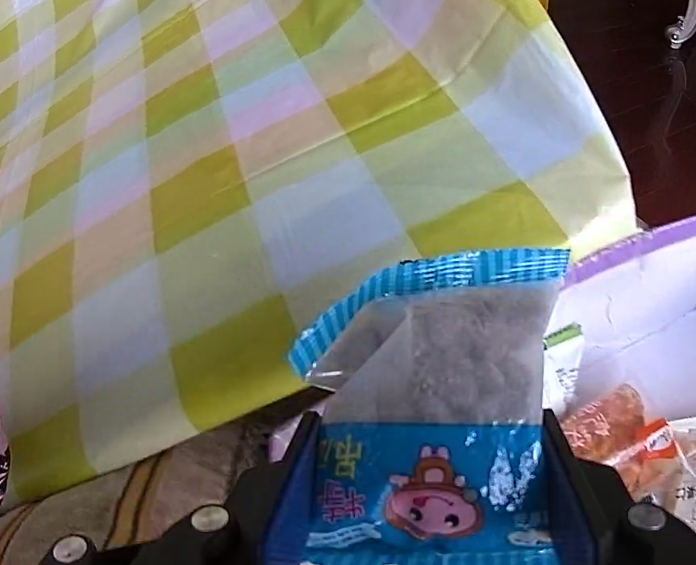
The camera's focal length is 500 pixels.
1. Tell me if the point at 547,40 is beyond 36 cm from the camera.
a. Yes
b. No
b
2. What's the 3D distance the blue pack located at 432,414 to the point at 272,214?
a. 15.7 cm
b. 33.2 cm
a
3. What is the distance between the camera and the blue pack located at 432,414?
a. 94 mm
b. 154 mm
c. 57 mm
a
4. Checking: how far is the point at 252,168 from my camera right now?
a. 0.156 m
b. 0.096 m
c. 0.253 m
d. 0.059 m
c
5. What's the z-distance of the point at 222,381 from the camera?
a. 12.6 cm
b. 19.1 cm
b
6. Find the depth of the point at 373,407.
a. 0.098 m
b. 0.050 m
a
